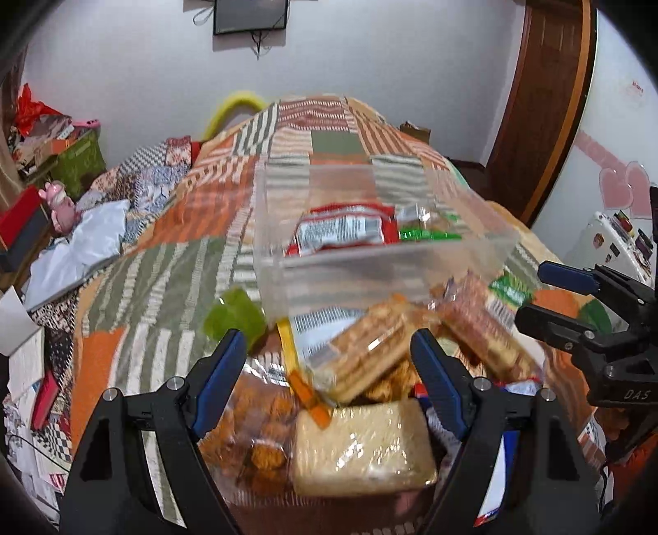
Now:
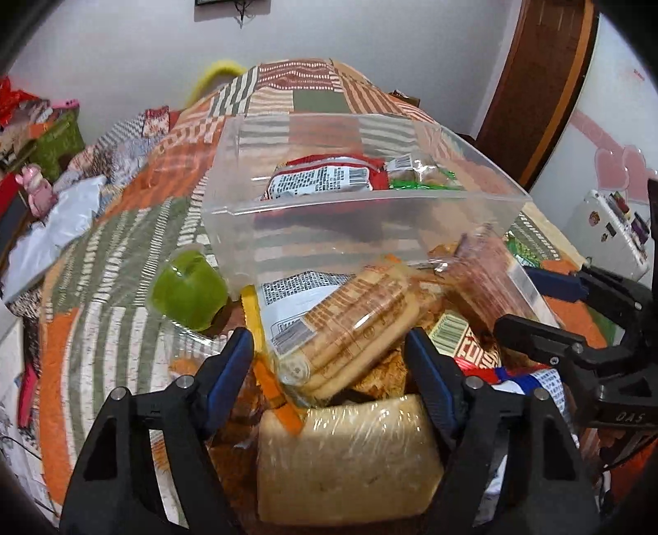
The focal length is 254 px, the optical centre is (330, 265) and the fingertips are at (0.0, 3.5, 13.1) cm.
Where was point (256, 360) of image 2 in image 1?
[290, 374]
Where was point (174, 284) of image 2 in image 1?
[222, 316]
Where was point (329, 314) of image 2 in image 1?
[349, 340]
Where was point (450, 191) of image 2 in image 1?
[448, 240]
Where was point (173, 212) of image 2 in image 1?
[211, 250]
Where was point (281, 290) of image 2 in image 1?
[310, 321]
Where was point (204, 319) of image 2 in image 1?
[247, 343]
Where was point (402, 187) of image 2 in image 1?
[409, 235]
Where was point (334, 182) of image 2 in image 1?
[353, 231]
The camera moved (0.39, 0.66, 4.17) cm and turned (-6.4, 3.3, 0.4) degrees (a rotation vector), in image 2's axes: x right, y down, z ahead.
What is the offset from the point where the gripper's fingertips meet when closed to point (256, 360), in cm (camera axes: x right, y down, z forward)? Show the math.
Same point in image 1: (290, 374)
Lens distortion: too large to triangulate
Estimated depth ≈ 12.4 cm
Right of the camera ≈ -3.9 cm
Down from the camera ≈ 5.0 cm
Offset = (right, down, depth) − fingertips = (-3.9, 5.0, 12.4) − (0.0, 3.5, 13.1) = (-3.9, 1.5, -0.7) cm
Would the fingertips close on that exact spot? maybe
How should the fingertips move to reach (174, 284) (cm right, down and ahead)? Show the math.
Same point in image 1: (222, 316)
Lens distortion: too large to triangulate
Estimated depth ≈ 13.0 cm
Right of the camera ≈ -9.2 cm
Down from the camera ≈ 1.1 cm
Offset = (right, down, depth) − fingertips = (-9.2, 1.1, 13.0) − (0.0, 3.5, 13.1) = (-9.2, -2.4, -0.1) cm
Would the fingertips close on that exact spot? no
